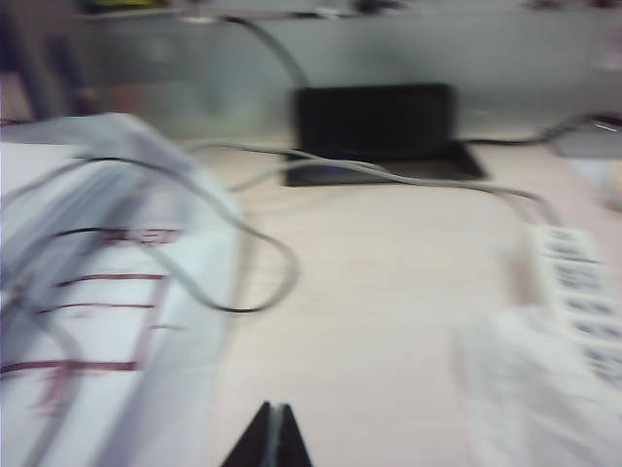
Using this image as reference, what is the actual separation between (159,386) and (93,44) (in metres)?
0.504

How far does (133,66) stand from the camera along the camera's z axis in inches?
24.16

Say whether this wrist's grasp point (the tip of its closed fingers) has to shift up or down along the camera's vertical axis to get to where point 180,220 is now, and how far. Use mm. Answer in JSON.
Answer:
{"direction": "up", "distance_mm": 52}

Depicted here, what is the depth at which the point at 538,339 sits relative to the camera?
11.25 inches

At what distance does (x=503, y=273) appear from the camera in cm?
40.6

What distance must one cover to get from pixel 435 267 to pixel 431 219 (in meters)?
0.083

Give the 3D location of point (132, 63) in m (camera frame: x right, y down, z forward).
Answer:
(-0.257, -0.236, 0.612)

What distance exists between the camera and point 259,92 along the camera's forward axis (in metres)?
0.638

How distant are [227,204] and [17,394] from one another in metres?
0.240

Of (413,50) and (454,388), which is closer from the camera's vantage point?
(454,388)

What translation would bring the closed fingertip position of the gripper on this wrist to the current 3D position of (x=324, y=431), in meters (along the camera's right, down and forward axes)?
(0.012, 0.089, 0.192)

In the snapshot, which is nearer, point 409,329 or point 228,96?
point 409,329

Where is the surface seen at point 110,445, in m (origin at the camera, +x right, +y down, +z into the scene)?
(-0.125, 0.125, 0.264)

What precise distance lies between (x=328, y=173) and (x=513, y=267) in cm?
25.8

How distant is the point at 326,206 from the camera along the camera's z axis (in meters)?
0.513

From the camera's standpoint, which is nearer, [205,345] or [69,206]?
[205,345]

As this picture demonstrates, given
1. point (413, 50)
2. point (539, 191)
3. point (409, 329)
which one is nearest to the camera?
point (409, 329)

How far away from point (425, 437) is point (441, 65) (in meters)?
0.511

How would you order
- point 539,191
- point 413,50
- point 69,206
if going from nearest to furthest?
point 69,206, point 539,191, point 413,50

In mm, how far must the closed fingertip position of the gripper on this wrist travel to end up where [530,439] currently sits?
231

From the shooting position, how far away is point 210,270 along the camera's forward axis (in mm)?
391

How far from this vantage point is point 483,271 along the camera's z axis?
410mm

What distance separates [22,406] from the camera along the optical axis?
276 mm

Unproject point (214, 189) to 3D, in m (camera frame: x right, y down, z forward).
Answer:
(-0.111, -0.048, 0.467)

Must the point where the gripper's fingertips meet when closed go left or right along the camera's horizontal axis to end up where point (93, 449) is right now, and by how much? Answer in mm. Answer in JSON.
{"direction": "left", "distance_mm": 123}

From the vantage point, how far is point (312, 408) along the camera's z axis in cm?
30.0

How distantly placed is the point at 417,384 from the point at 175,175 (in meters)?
0.328
